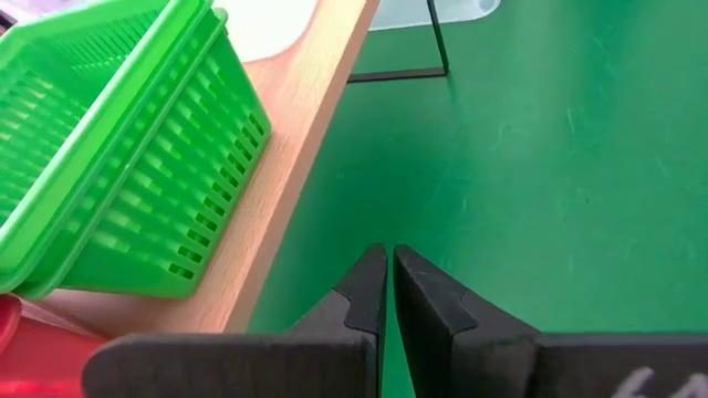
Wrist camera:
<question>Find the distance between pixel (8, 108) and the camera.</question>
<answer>Approximately 18.8 cm</answer>
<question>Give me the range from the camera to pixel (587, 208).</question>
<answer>Approximately 24.9 cm</answer>
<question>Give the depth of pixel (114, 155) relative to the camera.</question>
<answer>Approximately 10.5 cm</answer>
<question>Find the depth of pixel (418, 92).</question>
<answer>Approximately 37.4 cm</answer>
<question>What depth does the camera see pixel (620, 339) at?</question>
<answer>Approximately 3.5 cm</answer>
